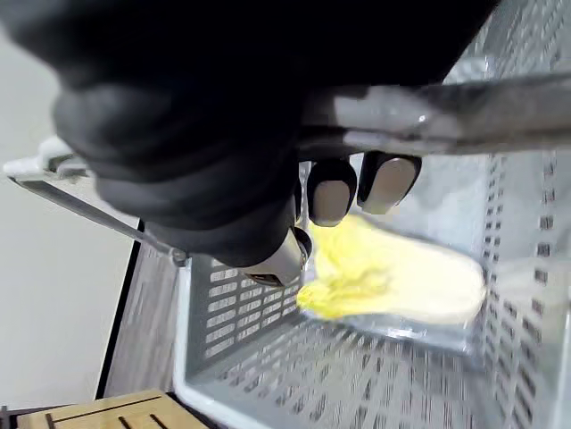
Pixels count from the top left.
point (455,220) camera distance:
287 mm
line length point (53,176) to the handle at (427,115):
129 mm
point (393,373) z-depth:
247 mm
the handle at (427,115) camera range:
59 mm
